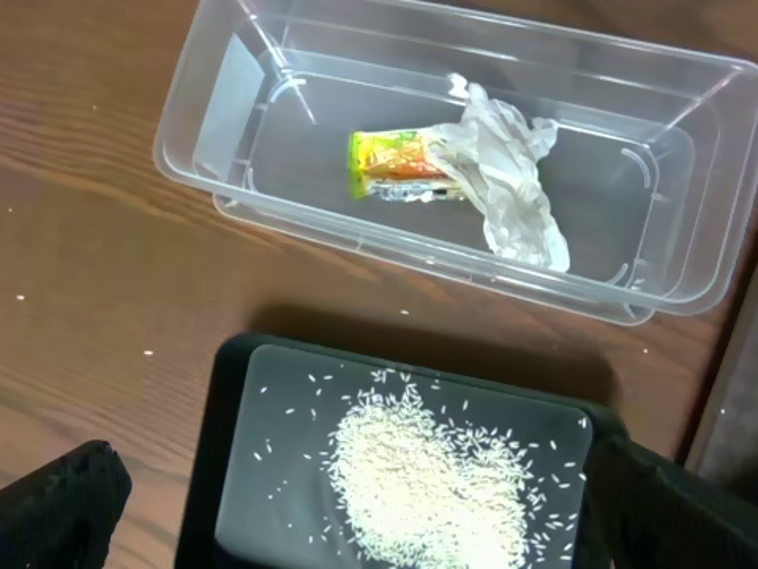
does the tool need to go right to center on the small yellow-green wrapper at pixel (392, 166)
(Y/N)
Y.
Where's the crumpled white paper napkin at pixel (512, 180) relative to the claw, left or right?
Right.
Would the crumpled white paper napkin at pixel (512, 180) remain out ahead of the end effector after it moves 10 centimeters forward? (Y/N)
Y.
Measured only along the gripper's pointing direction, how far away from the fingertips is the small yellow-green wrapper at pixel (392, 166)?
28.7 centimeters.
